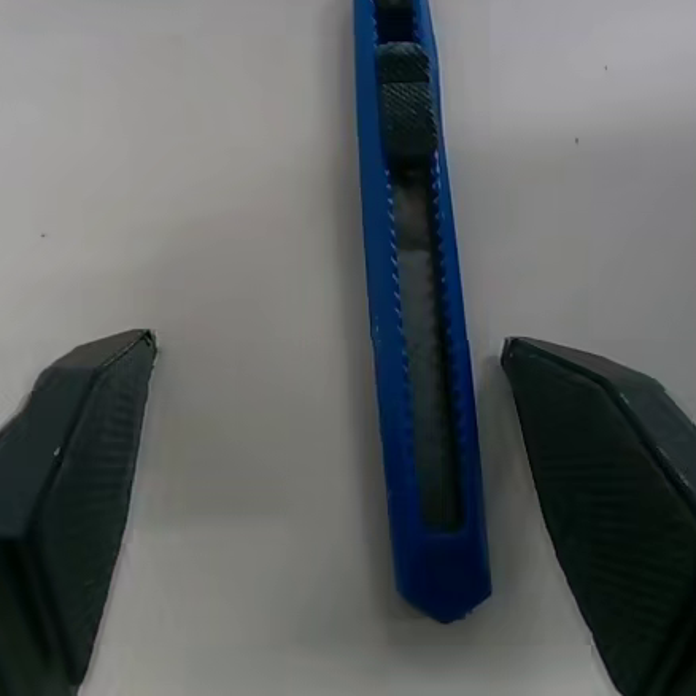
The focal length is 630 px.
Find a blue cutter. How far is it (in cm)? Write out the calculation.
Pixel: (415, 290)
Edges: (367, 286), (458, 278)
Size in pixels = √((458 - 367)² + (286 - 278)²) = 91 px
True size ≈ 1.4 cm
Depth = focal length × true size / size in pixels = 630 × 1.4 / 91 = 9.7 cm
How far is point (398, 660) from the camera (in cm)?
8.6
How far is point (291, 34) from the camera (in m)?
0.117
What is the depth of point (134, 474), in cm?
9.2
